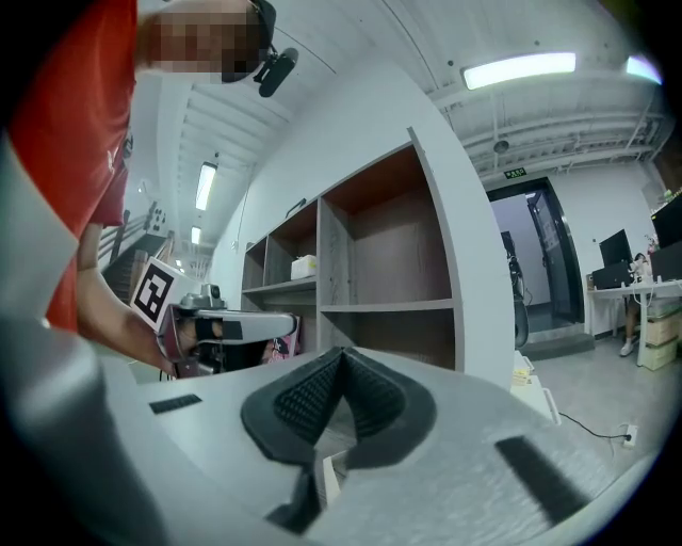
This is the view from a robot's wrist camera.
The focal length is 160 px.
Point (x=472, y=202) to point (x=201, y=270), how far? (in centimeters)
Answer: 619.8
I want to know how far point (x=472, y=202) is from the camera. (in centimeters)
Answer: 27.1
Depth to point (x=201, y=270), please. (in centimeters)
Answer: 417.1
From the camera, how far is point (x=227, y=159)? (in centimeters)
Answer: 173.7
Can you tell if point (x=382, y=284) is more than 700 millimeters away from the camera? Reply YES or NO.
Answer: NO
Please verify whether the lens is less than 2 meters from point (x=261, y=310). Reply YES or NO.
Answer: YES
